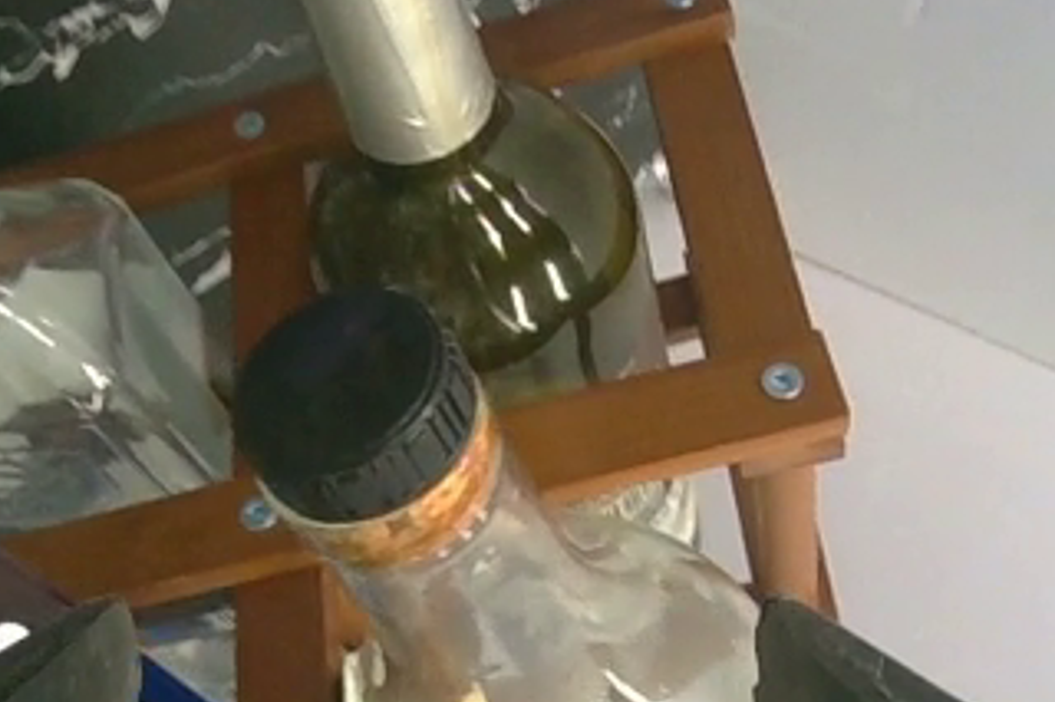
the green wine bottle seen at (482, 199) camera distance: 25.3 cm
width across the black cap seen at (357, 397): 2.7 cm
